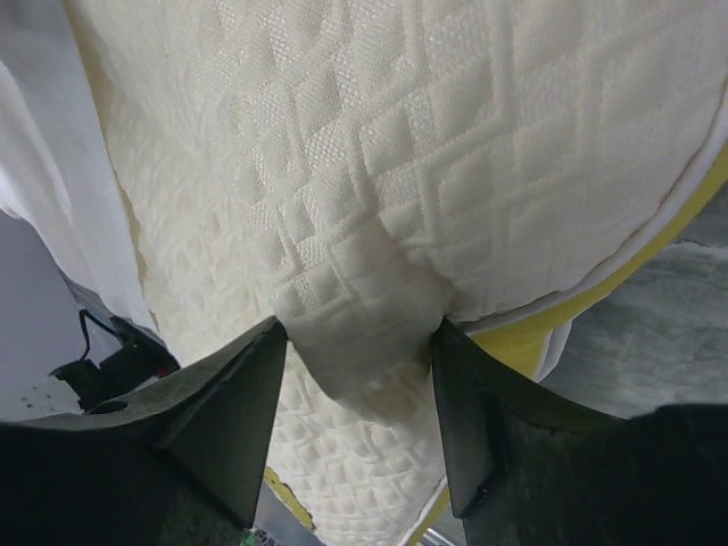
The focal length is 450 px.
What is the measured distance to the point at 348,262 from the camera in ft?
0.376

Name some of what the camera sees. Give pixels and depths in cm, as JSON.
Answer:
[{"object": "pillow", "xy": [455, 149], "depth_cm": 9.6}]

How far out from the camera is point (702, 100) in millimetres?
87

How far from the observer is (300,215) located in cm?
11.6

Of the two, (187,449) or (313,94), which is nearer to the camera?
(187,449)

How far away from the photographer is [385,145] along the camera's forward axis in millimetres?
99

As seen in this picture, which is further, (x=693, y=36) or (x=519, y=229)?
(x=519, y=229)

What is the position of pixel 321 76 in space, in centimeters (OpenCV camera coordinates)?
(-1.1, -4.2, 9.7)

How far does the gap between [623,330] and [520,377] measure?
0.371 ft

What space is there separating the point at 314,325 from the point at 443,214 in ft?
0.171

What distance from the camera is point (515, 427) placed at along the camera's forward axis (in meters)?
0.062

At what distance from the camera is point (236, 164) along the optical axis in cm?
12.1

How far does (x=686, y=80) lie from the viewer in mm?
83

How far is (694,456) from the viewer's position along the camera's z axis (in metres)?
0.031

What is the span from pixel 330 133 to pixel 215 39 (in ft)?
0.127

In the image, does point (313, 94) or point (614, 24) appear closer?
point (614, 24)

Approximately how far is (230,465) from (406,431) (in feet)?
0.234

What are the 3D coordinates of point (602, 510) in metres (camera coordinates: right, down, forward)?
(0.022, 0.023, 0.043)
